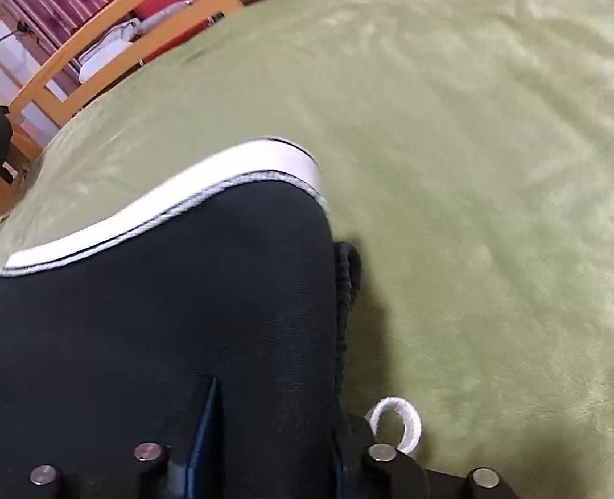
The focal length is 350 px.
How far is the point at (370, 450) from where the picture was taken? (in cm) 7.6 cm.
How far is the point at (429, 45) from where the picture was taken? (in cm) 34.6 cm.
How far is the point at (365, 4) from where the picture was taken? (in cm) 51.9 cm.
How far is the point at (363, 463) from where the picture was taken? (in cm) 7.4 cm.
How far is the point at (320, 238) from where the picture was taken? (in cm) 14.4 cm.
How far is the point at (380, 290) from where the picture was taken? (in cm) 18.9 cm.
